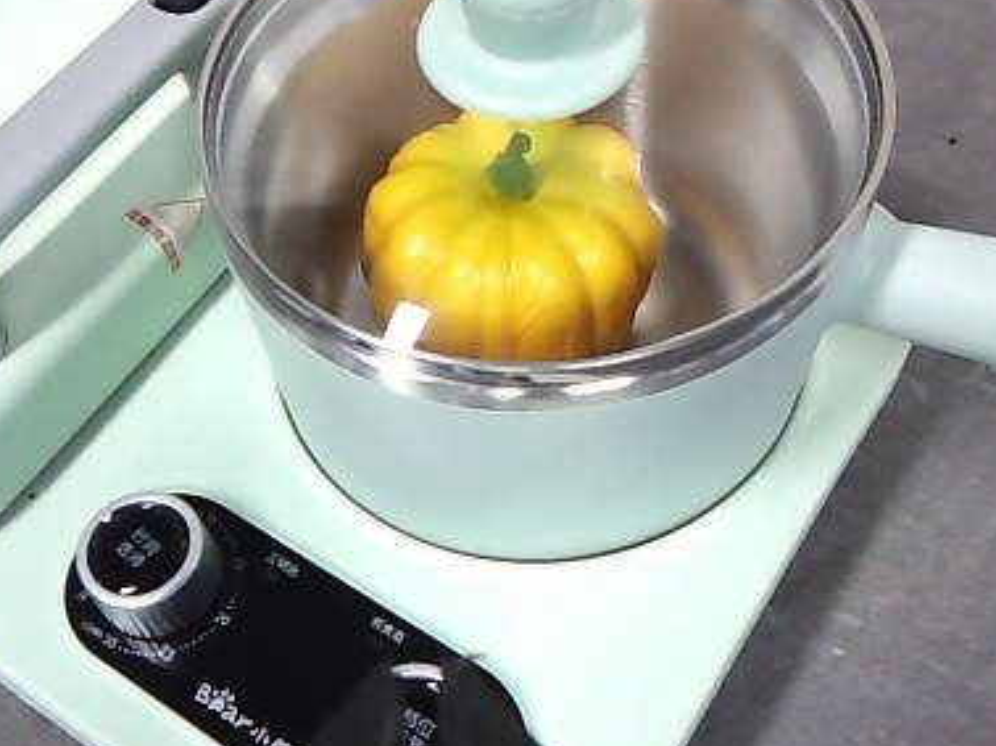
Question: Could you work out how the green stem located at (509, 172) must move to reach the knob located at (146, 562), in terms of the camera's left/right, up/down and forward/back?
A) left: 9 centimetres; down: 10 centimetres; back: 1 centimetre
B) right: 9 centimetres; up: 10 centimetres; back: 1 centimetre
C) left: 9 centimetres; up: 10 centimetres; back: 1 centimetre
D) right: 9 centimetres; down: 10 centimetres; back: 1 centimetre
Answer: A

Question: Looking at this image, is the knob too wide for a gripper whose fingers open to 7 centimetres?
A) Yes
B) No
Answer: B

